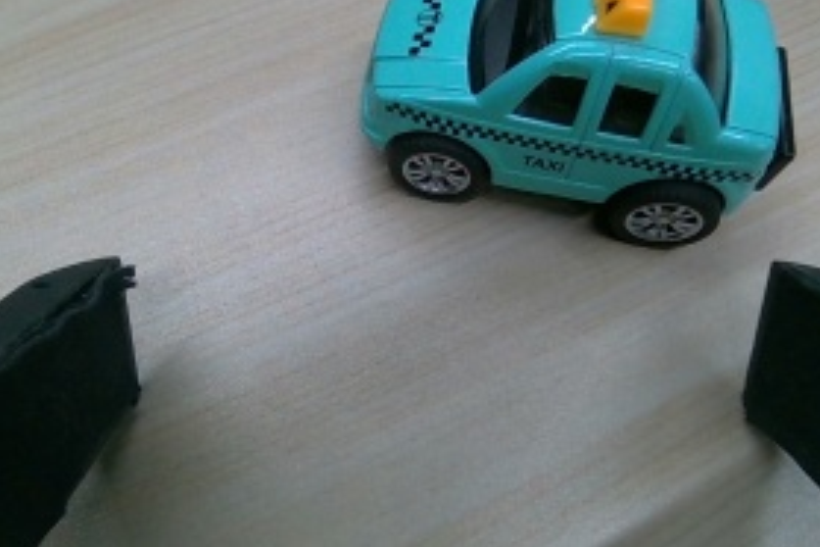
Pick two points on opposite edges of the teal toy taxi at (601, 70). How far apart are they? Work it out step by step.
Real span: about 6.4 cm
Endpoints: (383, 22), (788, 112)
Apparent span = sqrt((788 - 383)^2 + (112 - 22)^2) = 415 px
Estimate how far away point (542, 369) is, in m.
0.102
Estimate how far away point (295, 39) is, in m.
0.130
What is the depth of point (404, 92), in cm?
9.8
